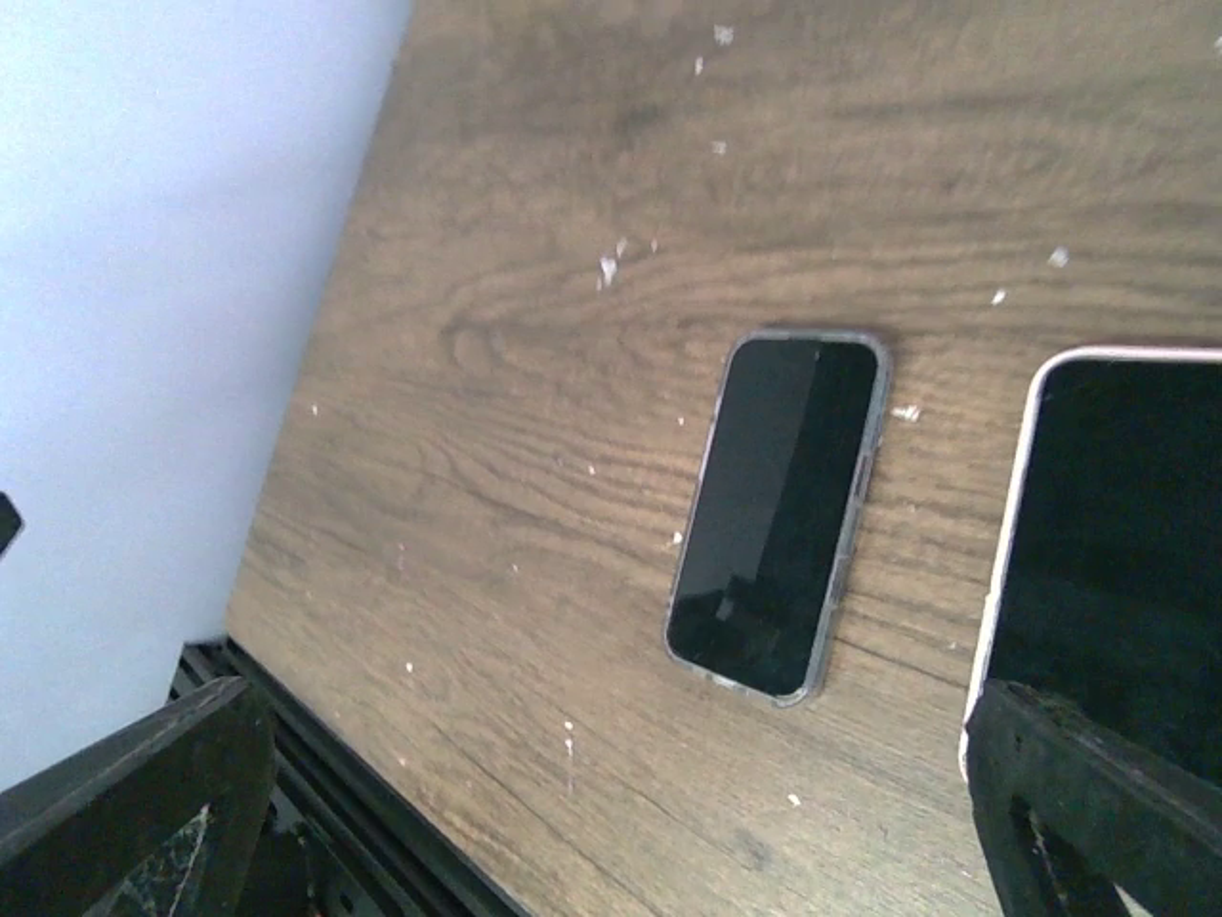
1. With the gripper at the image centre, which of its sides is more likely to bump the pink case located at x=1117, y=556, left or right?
right
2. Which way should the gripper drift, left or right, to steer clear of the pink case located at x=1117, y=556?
left
